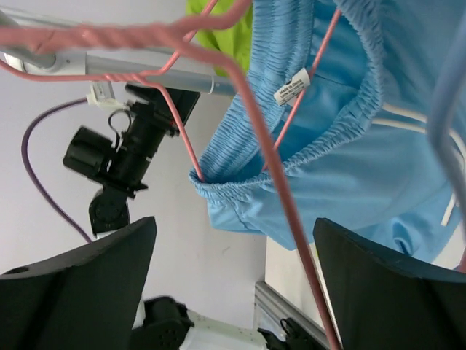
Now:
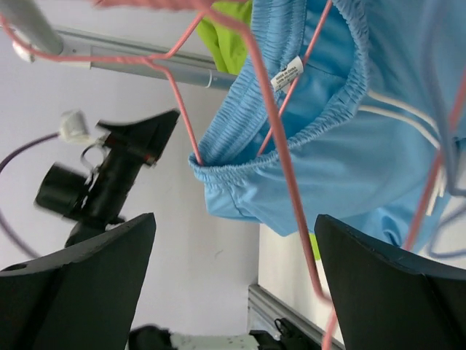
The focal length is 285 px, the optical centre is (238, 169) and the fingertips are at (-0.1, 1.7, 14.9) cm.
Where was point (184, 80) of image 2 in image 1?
[185, 86]
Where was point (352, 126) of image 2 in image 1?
[365, 138]
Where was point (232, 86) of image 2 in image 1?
[234, 98]
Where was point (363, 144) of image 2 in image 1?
[377, 156]
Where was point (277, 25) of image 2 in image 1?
[281, 34]
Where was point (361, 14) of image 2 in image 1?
[374, 22]
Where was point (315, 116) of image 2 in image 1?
[324, 129]
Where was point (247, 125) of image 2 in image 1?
[250, 138]
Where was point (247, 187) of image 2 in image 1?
[252, 202]
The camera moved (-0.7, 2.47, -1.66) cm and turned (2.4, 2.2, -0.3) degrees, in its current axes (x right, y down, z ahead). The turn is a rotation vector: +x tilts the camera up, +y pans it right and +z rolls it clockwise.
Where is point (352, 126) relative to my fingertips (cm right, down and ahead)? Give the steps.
Match in image 1: (365, 138)
Lens distortion: small
Without the rotation = (365, 138) rotated by (-2.4, -2.2, 0.3) degrees = (352, 151)
Shift in y = 151 - 126 = 25 px
Pixels from centre = 151 - 169 = -18 px
Depth = (focal length · move down - pixels from centre · move ahead) / shift = (285 · 2.47 - (-18) · (-1.66)) / 25 = (703.95 - 29.88) / 25 = 674.07 / 25 = 27.0 cm
Right of the camera = (x - centre x) · depth / focal length = (352 - 238) · 27.0 / 285 = 10.8 cm
Down from the camera = (y - centre y) · depth / focal length = (126 - 169) · 27.0 / 285 = -4.1 cm
From the fingertips = (right, down, depth) - fingertips = (10.8, -4.1, 27.0) - (-0.1, 1.7, 14.9) = (10.9, -5.8, 12.1) cm
Between the fingers? no
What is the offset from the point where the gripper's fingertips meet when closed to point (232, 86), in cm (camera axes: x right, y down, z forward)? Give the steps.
Match in image 1: (234, 98)
Lens distortion: small
Without the rotation = (234, 98) rotated by (-2.4, -2.2, 0.3) degrees = (223, 110)
Shift in y = 110 - 86 = 24 px
Pixels from centre = 110 - 169 = -59 px
Depth = (focal length · move down - pixels from centre · move ahead) / shift = (285 · 2.47 - (-59) · (-1.66)) / 24 = (703.95 - 97.94) / 24 = 606.01 / 24 = 25.3 cm
Right of the camera = (x - centre x) · depth / focal length = (232 - 238) · 25.3 / 285 = -0.5 cm
Down from the camera = (y - centre y) · depth / focal length = (86 - 169) · 25.3 / 285 = -7.4 cm
From the fingertips = (right, down, depth) - fingertips = (-0.5, -7.4, 25.3) - (-0.1, 1.7, 14.9) = (-0.4, -9.1, 10.4) cm
Between the fingers? no
